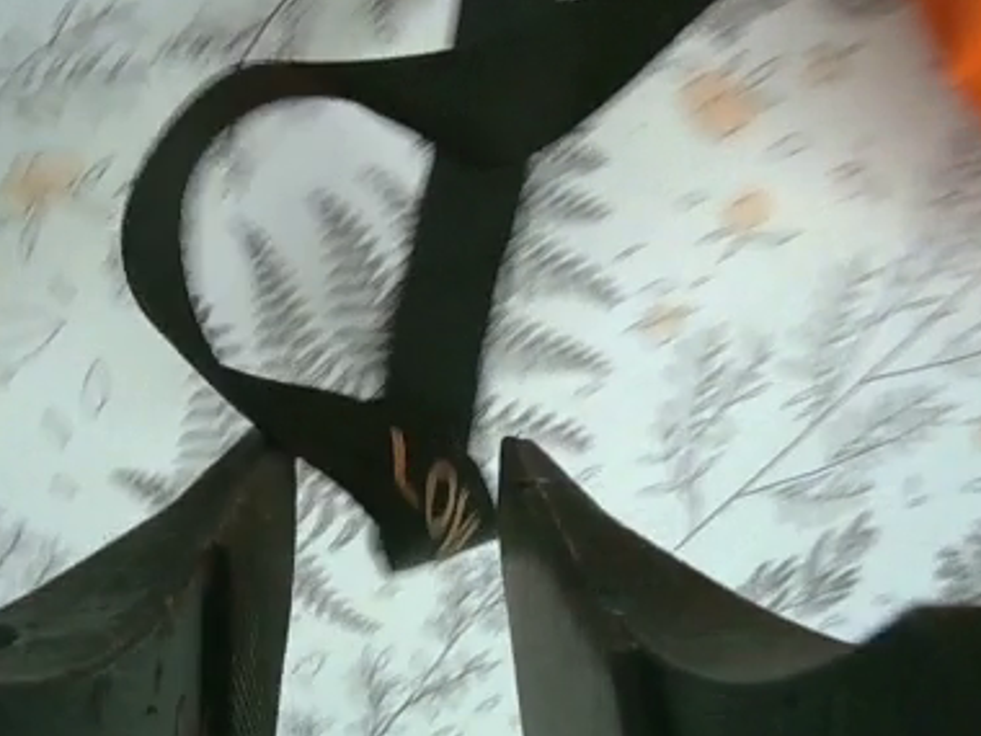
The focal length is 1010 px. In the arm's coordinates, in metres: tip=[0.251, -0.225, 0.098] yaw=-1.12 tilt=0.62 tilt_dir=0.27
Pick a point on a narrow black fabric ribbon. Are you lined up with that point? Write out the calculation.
Narrow black fabric ribbon: pixel (540, 63)
Where the gripper would land if it went straight down: (349, 309)
Gap right in the picture ≈ 0.043 m
Gap up in the picture ≈ 0.054 m
Picture right, in the arm's axes = (cos(yaw), sin(yaw)) = (cos(-1.12), sin(-1.12)) = (0.436, -0.900)
Picture up, in the arm's axes = (-sin(yaw), cos(yaw)) = (0.900, 0.436)
Move = gap right · picture right + gap up · picture up = 0.043 · (0.436, -0.900) + 0.054 · (0.900, 0.436) = (0.067, -0.015) m
Target = tip + move = (0.251, -0.225) + (0.067, -0.015) = (0.318, -0.240) m
Length of the move = √(0.067² + (-0.015)²) = 0.069 m
Lined up (within 0.02 m)? 0.069 ≥ 0.02, so no
